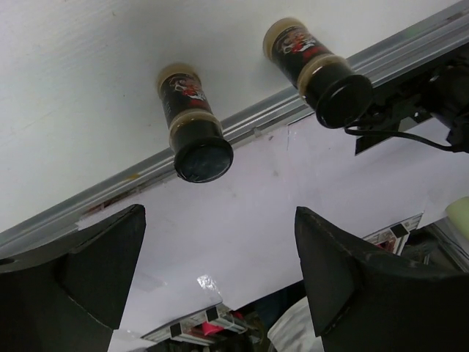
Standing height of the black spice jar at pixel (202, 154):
11 centimeters.
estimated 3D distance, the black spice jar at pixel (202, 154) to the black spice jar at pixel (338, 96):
10 centimeters.
